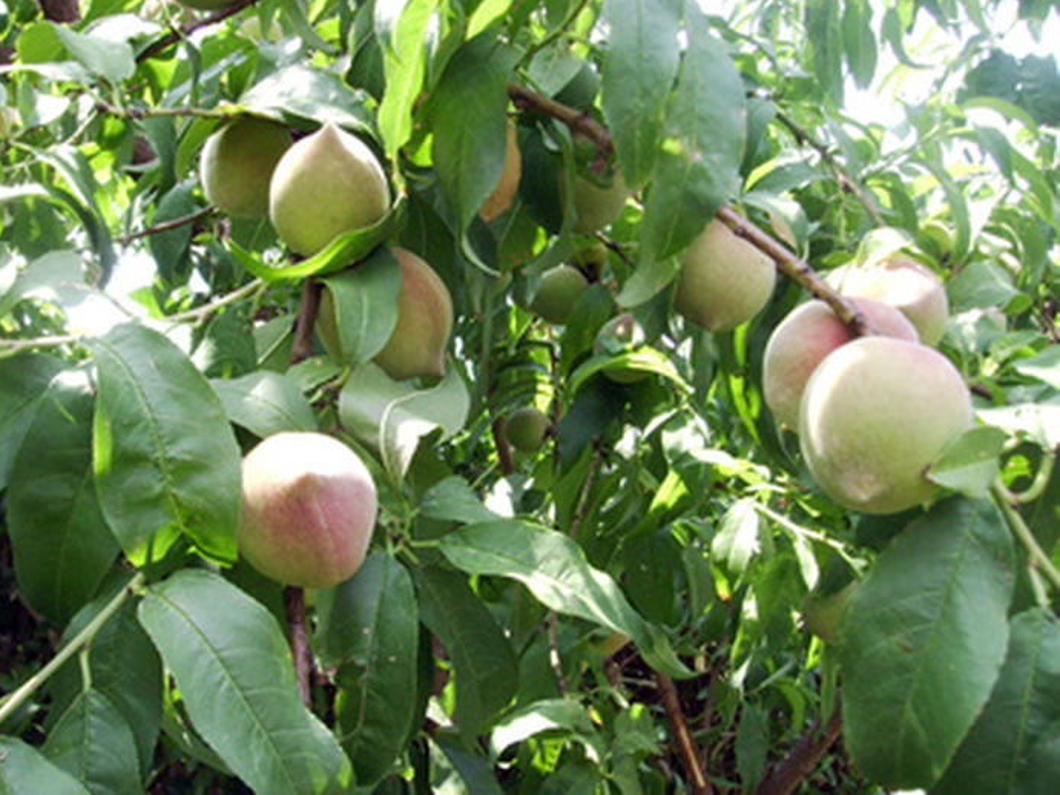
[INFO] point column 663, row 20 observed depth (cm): 57
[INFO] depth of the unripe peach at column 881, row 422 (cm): 54
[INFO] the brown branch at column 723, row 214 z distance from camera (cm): 65
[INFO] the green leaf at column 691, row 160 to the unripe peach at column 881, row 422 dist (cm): 11
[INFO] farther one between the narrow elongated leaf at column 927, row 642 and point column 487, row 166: point column 487, row 166
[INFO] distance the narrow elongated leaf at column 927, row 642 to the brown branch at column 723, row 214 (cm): 20
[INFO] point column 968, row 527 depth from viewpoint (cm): 53
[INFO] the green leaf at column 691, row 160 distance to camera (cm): 58
